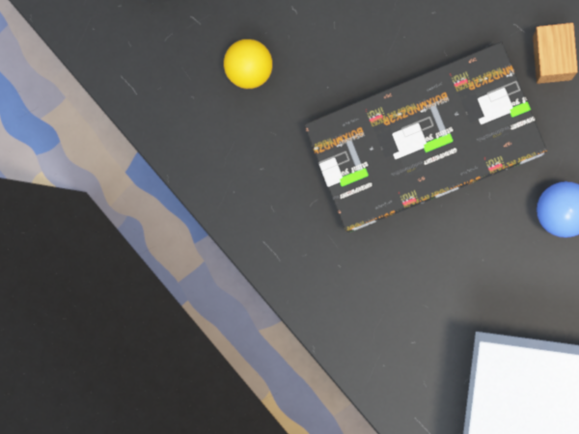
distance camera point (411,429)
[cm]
approx. 66cm

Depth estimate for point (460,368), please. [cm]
approx. 65cm

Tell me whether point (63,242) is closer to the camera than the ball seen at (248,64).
nope

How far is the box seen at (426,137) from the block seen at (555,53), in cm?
approx. 12cm

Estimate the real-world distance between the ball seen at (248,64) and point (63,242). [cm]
approx. 55cm

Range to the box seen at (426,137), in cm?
approx. 64cm

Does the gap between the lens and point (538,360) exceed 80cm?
nope

